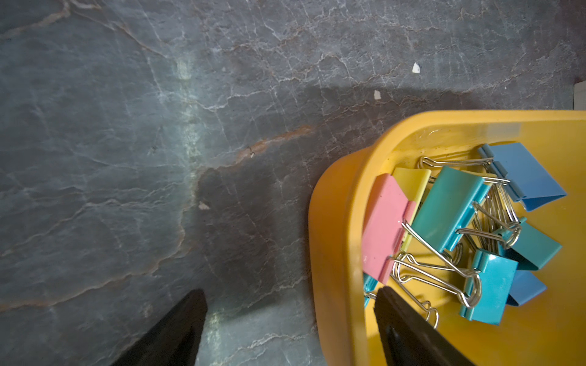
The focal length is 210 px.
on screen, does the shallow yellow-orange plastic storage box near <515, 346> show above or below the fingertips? below
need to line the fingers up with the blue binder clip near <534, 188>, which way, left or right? right
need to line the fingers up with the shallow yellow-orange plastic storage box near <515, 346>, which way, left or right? right
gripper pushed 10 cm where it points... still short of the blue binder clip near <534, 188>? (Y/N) N
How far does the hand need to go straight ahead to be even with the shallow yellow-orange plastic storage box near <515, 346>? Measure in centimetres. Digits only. 2.5
